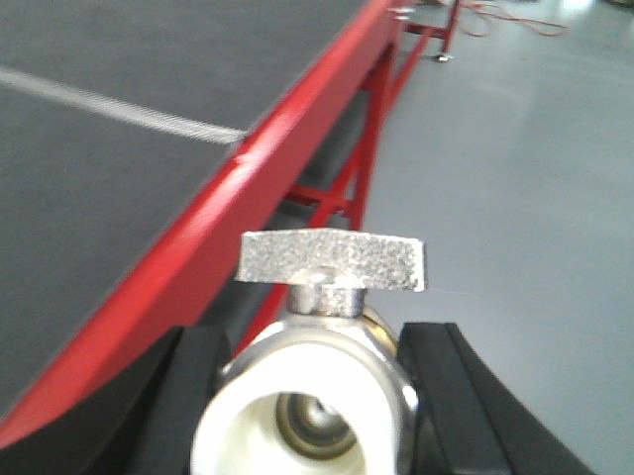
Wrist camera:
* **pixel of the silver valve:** (317, 396)
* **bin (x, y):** not in frame
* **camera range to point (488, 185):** 2.05 m
